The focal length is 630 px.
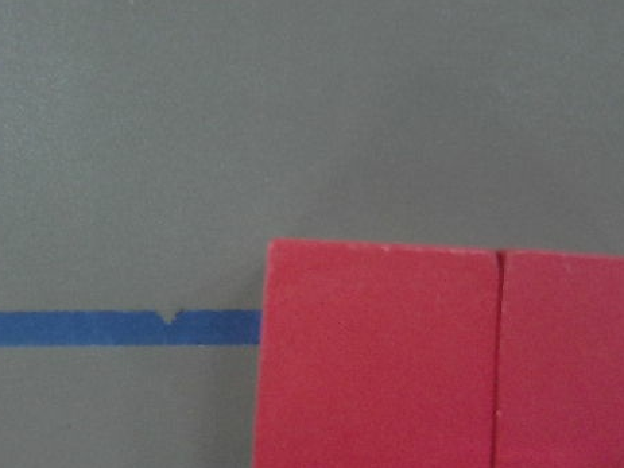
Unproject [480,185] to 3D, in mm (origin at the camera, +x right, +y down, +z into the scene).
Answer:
(49, -14, 181)

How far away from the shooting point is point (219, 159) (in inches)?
7.20

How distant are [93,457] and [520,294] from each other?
128 millimetres

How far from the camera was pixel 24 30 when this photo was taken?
0.609 ft

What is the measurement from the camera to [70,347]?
0.181 m

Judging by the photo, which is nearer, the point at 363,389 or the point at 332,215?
the point at 363,389

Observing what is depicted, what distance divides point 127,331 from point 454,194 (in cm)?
10.2

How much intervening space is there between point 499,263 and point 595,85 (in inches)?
3.23

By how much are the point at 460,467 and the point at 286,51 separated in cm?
12.2

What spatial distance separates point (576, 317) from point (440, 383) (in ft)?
0.104

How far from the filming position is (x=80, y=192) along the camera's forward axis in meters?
0.183

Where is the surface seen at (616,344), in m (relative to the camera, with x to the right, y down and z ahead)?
(0.064, 0.023, 0.130)

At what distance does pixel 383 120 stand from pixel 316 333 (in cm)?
7.6

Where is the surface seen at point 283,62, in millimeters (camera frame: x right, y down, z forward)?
(-8, -50, 184)

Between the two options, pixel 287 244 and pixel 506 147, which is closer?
pixel 287 244

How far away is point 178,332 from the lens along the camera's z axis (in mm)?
181

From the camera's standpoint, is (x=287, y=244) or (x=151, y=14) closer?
(x=287, y=244)

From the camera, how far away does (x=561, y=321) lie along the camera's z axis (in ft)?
0.428

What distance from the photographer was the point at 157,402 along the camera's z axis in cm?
18.0

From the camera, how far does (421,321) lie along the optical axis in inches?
5.21

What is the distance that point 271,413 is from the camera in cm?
13.3
